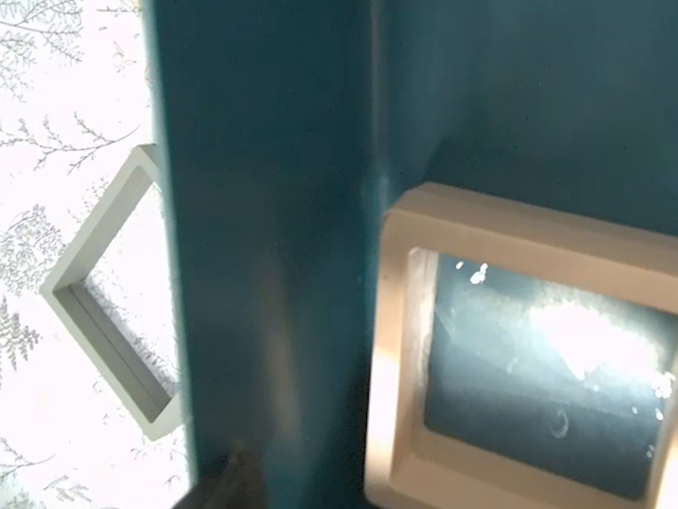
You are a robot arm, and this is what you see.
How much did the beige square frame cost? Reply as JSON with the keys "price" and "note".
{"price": null, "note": "The photo can't show what it cost."}
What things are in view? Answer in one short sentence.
There is a beige square frame, a grey-green square frame, a dark teal surface with raised sides, and a white surface with a plant pattern.
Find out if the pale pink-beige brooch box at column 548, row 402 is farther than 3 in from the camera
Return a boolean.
true
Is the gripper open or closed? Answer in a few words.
Can't tell from this view.
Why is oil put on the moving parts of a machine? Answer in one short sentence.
Oil reduces friction, so the parts move smoothly and wear down more slowly.
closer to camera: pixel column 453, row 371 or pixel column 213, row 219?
pixel column 213, row 219
